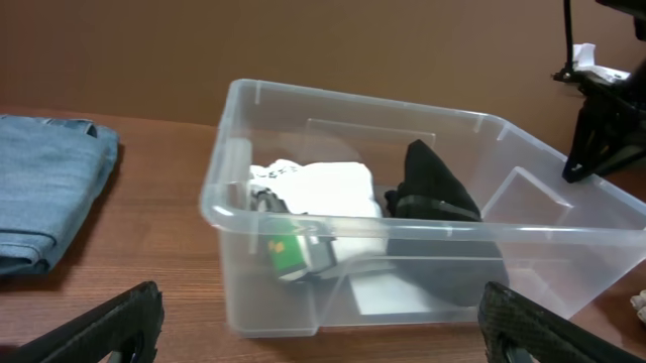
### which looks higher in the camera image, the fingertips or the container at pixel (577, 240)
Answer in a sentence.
The container at pixel (577, 240) is higher in the camera image.

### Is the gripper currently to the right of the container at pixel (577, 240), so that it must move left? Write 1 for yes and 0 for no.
0

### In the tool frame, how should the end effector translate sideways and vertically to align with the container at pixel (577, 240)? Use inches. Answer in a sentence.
Shift 7.0 in to the right and 2.5 in down.

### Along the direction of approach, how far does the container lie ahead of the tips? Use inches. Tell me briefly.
About 4.5 in.

